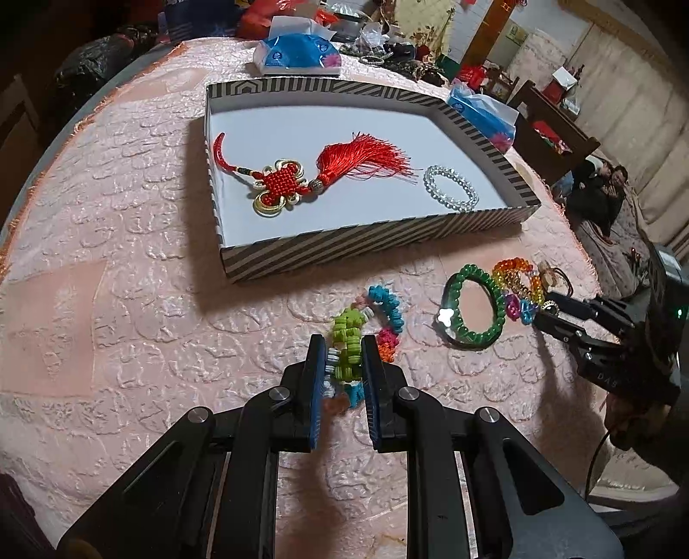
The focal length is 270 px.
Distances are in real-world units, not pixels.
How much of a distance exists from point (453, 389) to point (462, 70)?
366.9 centimetres

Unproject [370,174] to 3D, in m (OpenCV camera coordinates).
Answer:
(0.027, -0.095, 0.221)

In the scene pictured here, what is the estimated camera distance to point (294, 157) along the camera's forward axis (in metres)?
0.209

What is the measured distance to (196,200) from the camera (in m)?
0.168

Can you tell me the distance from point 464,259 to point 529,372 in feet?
0.370

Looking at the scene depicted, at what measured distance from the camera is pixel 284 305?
0.488 ft

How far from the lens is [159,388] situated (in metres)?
0.108

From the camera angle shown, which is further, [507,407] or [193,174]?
[193,174]

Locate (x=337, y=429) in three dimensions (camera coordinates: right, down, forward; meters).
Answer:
(-0.001, 0.077, 0.123)

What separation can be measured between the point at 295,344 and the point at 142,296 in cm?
9.9

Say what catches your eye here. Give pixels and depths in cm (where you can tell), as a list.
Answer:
- red knot tassel (323,176): 19.0 cm
- tabletop (129,302): 12.3 cm
- clear bead bracelet (450,188)
- striped box (370,248): 17.2 cm
- multicolored woven bracelet (365,330)

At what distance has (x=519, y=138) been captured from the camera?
698 mm

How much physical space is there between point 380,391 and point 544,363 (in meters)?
0.197

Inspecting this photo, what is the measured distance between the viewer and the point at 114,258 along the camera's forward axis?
0.430ft

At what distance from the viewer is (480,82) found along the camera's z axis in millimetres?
2142

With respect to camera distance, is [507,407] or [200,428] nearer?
[200,428]

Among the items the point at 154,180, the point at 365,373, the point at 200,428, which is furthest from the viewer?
the point at 154,180

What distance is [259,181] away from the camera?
0.574ft
